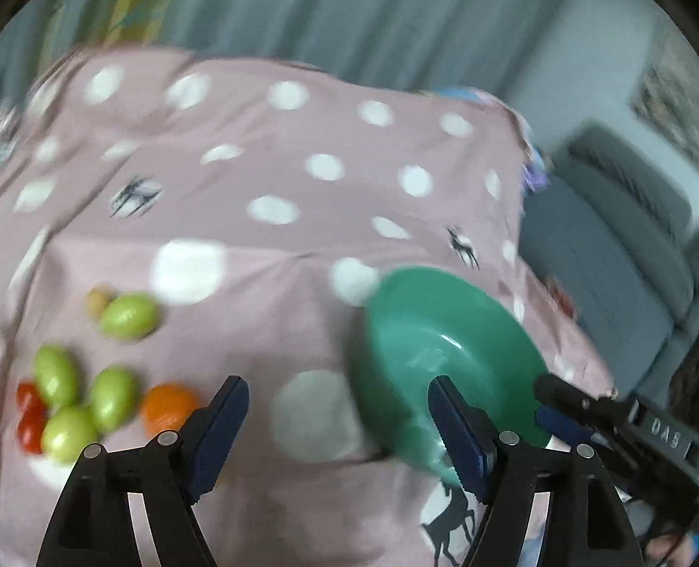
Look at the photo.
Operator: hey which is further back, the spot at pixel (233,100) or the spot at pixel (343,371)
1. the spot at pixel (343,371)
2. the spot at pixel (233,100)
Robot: 2
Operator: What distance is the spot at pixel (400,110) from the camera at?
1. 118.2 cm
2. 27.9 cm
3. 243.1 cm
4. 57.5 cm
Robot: 4
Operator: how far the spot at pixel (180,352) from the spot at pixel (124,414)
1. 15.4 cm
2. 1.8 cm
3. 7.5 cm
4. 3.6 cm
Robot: 3
